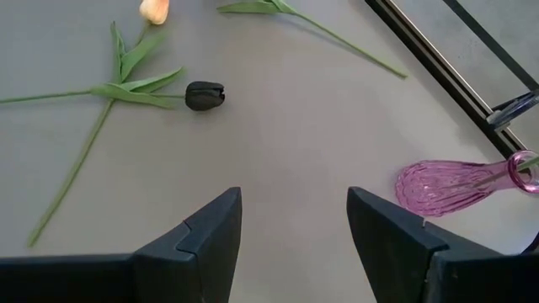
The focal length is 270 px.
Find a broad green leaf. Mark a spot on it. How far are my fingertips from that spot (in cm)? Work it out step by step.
Where the fingertips would meet: pixel (301, 198), depth: about 10.9 cm
Broad green leaf: pixel (146, 85), depth: about 32.9 cm
Forward = object depth - fingertip depth = 32.9 - 10.9 = 22.0 cm
Right of the fingertips: about -16.6 cm
Down from the fingertips: about -9.9 cm
Straight-line distance = sqrt(forward^2 + right^2 + down^2) = sqrt(22.0^2 + (-16.6)^2 + (-9.9)^2) = 29.3 cm
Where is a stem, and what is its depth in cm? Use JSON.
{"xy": [306, 18], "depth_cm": 39.2}
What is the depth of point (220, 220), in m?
0.07
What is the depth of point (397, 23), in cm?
39.7
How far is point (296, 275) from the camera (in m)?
0.31
